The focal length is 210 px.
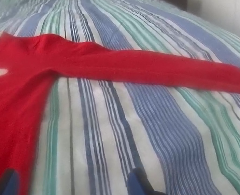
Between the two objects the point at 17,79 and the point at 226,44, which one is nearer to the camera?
the point at 17,79

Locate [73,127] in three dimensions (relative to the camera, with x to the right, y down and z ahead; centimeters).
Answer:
(-4.8, 3.1, 21.0)

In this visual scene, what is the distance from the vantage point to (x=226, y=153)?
189 millimetres

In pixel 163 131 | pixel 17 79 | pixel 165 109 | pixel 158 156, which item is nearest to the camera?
pixel 158 156

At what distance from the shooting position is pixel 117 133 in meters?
0.204

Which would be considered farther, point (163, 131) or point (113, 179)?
point (163, 131)

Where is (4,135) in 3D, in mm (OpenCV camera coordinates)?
(-114, 37, 184)

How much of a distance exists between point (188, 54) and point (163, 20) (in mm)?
207

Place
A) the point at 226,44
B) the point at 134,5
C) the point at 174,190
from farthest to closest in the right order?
1. the point at 134,5
2. the point at 226,44
3. the point at 174,190

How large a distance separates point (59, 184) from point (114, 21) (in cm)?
47.7

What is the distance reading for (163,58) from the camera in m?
0.343

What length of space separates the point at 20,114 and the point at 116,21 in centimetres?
40.8

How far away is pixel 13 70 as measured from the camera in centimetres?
31.4

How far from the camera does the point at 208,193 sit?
15.3 centimetres

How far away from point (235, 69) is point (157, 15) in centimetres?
34.1

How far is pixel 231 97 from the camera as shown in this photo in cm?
26.4

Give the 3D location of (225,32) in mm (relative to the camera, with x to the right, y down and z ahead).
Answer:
(278, -168, 476)

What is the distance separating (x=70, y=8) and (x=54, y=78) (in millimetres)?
590

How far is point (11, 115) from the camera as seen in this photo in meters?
0.211

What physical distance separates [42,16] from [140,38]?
39.6 cm

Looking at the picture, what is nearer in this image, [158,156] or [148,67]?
[158,156]

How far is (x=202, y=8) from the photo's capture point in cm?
158.4

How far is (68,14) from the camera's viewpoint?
2.104ft
